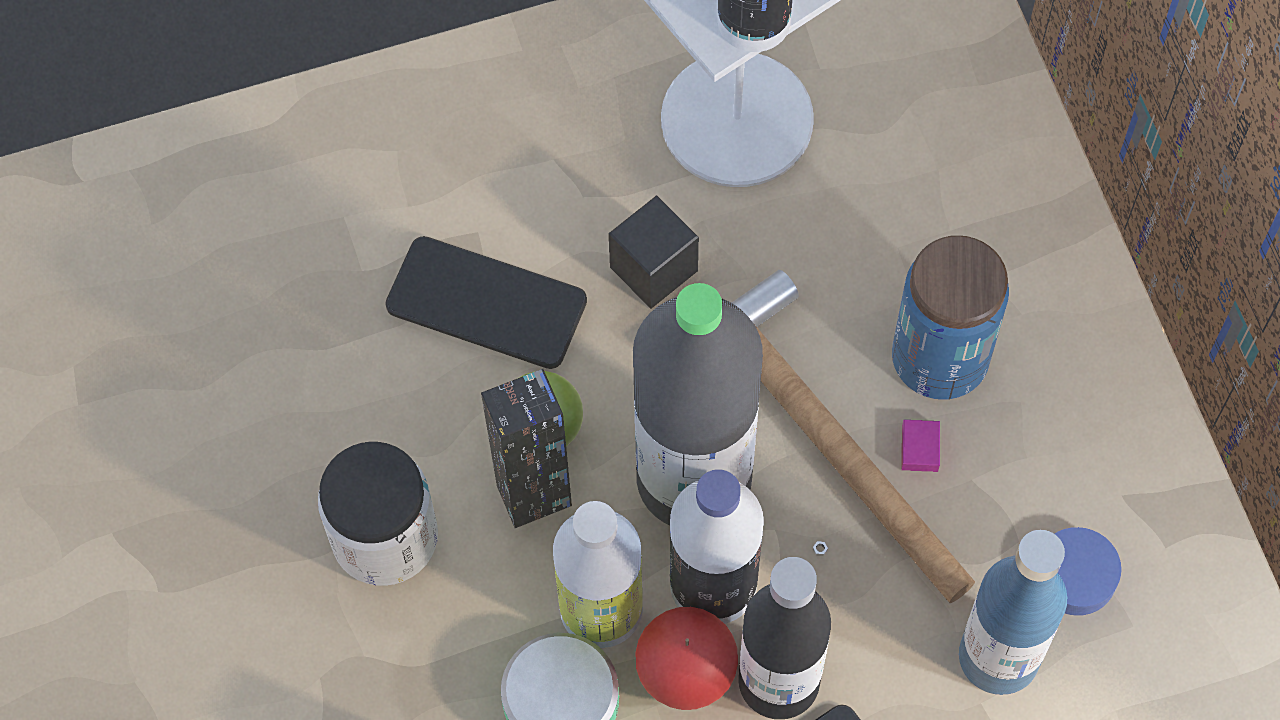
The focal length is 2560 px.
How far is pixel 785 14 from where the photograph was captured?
172.9 cm

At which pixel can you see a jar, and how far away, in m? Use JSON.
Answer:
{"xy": [950, 317], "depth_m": 1.836}

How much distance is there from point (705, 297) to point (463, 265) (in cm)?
39.3

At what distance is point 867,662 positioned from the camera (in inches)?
74.14

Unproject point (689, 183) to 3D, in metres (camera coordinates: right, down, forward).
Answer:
(0.040, -0.141, 2.043)

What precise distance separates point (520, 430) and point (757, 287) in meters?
0.298

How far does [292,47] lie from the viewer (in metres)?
2.794

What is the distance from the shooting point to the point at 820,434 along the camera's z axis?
193.1 centimetres

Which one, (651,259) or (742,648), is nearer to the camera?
(742,648)

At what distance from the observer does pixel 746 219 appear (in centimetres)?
203.0

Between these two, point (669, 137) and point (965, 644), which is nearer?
point (965, 644)

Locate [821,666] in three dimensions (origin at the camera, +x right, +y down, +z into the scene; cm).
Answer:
(12.7, 21.5, 179.4)

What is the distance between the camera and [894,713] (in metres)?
1.868

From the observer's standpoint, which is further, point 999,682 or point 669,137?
point 669,137

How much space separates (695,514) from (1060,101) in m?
0.540

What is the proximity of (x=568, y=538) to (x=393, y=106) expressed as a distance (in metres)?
0.478

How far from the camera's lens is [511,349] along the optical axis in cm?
197.8

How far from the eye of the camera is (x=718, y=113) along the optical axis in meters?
2.059

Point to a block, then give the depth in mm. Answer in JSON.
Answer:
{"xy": [920, 445], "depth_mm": 1936}
